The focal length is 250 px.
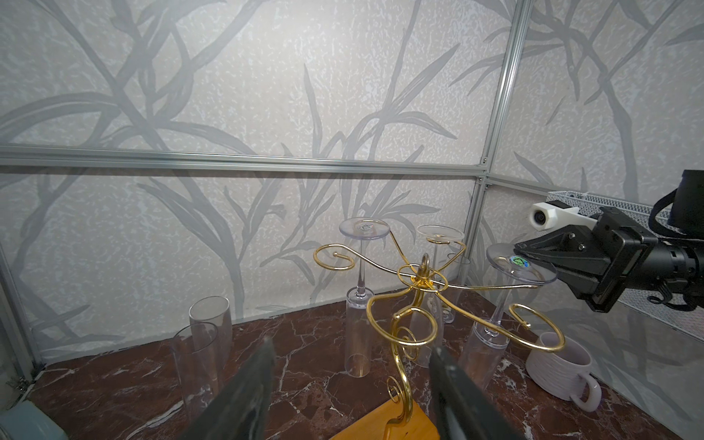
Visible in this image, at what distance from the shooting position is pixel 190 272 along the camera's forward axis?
0.59 metres

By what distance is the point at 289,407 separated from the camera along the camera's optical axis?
458 millimetres

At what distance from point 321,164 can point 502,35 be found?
684 millimetres

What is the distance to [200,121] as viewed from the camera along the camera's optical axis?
0.51m

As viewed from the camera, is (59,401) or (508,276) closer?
(508,276)

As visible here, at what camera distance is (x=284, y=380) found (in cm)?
50.5

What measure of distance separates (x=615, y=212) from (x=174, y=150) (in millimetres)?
711

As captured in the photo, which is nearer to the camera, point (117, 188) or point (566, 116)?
point (117, 188)

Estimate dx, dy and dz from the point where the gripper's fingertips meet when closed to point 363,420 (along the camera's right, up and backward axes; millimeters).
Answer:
(22, -276, -333)

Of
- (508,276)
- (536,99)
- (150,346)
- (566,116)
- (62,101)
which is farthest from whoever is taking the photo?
(536,99)

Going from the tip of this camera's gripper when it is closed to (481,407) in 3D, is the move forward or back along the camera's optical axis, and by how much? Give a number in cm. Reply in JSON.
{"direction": "back", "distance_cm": 3.1}

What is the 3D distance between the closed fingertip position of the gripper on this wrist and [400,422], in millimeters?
322

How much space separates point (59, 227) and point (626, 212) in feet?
3.87

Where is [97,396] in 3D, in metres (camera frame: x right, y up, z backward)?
(-0.459, -0.301, -0.445)

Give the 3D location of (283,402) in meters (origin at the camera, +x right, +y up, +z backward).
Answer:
(-0.127, -0.323, -0.466)

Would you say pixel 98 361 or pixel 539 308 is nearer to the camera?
pixel 98 361

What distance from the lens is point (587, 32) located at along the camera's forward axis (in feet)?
2.04

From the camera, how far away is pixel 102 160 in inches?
17.33

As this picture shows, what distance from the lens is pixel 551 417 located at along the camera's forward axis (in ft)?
1.58

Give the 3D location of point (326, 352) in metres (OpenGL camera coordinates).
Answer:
(-0.057, -0.291, -0.578)

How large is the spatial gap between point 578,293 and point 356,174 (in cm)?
51.9

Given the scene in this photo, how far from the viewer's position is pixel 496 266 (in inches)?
11.43

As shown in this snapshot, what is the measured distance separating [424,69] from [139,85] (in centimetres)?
66.1

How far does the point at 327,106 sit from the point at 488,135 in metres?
0.58

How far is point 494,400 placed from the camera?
50.2 centimetres

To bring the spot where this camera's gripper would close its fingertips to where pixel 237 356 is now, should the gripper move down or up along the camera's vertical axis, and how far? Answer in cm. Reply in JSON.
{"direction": "down", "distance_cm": 23.3}

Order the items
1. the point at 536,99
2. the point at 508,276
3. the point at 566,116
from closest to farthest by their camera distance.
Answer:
1. the point at 508,276
2. the point at 566,116
3. the point at 536,99
